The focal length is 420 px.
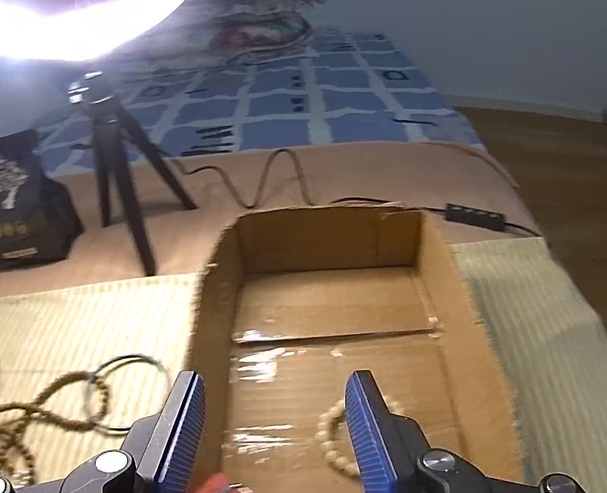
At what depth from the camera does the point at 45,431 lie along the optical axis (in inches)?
9.90

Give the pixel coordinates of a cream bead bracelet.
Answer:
(330, 438)

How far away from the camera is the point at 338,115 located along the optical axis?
0.715 m

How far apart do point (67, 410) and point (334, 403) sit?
20.2 centimetres

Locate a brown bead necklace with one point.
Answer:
[11, 414]

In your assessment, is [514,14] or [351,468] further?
[514,14]

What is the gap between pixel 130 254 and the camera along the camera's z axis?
42.3 centimetres

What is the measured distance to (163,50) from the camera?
101.8 cm

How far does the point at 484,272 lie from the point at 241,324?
220 mm

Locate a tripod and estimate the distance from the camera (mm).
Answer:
(120,161), 368 mm

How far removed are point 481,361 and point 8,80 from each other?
3.703 ft

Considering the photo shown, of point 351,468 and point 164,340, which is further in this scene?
point 164,340

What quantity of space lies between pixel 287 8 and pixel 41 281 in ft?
2.968

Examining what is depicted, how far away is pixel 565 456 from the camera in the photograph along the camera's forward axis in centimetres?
22.1

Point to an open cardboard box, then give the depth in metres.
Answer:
[489,366], 0.222 metres

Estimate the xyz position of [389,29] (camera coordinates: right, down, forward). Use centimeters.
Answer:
(34.0, -83.0, 144.0)

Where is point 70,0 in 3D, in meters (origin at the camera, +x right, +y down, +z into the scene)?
(-0.194, -0.216, 0.275)

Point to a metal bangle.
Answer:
(120,390)

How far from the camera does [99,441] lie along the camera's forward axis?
0.248 meters

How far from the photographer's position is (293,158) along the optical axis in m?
0.557

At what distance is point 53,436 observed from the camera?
0.249 meters

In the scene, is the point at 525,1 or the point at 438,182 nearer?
the point at 438,182
